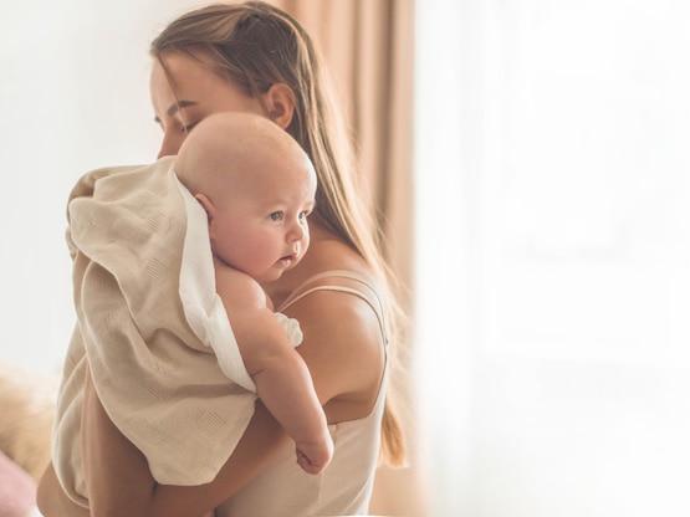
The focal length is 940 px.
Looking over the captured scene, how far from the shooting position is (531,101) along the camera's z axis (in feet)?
9.03

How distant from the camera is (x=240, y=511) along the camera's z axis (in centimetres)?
116

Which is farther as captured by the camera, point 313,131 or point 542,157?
point 542,157

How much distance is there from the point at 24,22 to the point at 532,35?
1414mm

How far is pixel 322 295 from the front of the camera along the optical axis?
1.11 metres

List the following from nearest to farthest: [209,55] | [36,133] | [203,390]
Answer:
[203,390], [209,55], [36,133]

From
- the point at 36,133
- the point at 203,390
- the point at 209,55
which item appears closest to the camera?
the point at 203,390

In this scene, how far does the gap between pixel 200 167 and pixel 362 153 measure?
6.17 feet

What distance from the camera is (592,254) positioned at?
2.69 m

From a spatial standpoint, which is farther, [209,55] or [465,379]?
[465,379]

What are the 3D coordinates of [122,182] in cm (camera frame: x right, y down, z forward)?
(-26, -9, 109)

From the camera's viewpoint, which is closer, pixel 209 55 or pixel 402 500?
pixel 209 55

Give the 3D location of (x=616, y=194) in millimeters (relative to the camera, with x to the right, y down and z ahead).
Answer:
(766, -181, 2654)

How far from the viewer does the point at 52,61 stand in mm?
2510

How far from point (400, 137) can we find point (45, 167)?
104 cm

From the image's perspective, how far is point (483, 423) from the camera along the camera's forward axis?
2823 mm

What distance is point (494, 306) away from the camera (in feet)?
9.23

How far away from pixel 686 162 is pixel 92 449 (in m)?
2.03

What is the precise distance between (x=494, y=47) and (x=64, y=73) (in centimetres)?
122

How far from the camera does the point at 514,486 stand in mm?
2766

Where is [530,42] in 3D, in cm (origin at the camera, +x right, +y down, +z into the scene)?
(54, -63, 274)

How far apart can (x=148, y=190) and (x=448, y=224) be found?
6.20 ft

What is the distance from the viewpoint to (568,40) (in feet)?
8.88
